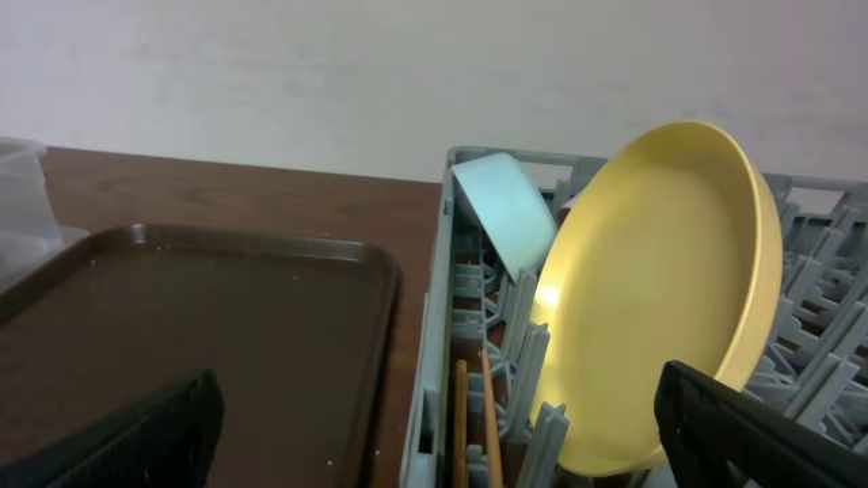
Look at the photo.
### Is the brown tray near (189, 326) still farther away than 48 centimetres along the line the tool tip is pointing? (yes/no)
No

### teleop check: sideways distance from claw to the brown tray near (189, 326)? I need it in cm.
left by 18.7

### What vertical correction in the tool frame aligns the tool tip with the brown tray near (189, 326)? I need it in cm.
down by 12.7

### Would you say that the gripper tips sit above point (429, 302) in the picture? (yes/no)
No

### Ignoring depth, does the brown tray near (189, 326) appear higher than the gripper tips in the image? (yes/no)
Yes

